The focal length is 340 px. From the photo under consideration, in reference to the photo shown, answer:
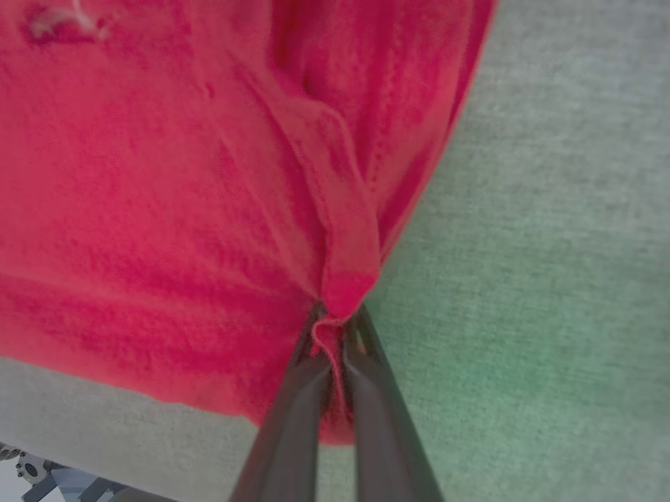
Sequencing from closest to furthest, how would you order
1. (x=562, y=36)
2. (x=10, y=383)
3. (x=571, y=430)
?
(x=562, y=36) < (x=571, y=430) < (x=10, y=383)

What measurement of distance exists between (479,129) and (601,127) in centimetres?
2.5

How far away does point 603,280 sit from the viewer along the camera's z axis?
80 millimetres

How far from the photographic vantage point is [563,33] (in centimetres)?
7.0

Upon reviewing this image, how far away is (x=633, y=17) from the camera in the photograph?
0.220 ft

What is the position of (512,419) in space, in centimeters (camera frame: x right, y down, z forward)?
(4.9, 4.7, 9.6)

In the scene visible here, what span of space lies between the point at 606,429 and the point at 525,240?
0.191 feet

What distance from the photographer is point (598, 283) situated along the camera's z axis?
81 mm

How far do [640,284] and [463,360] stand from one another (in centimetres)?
4.5

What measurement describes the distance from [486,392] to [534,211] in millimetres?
50

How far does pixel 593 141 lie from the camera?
7.3 centimetres

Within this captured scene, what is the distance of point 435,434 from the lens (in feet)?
0.335

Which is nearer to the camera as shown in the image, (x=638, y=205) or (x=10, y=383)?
(x=638, y=205)

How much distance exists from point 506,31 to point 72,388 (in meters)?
0.184

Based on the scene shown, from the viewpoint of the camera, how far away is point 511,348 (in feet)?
0.293

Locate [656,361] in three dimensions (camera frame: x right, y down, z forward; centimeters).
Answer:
(7.9, 2.7, 8.3)

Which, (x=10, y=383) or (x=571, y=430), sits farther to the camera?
(x=10, y=383)

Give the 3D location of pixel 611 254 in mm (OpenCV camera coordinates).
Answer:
(63, 1, 78)

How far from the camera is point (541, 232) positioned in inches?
3.14

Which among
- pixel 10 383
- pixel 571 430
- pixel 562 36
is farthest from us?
pixel 10 383

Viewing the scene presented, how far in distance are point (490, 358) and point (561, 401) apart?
0.073 ft

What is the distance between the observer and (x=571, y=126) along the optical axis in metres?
0.073

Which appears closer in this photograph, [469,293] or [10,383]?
[469,293]
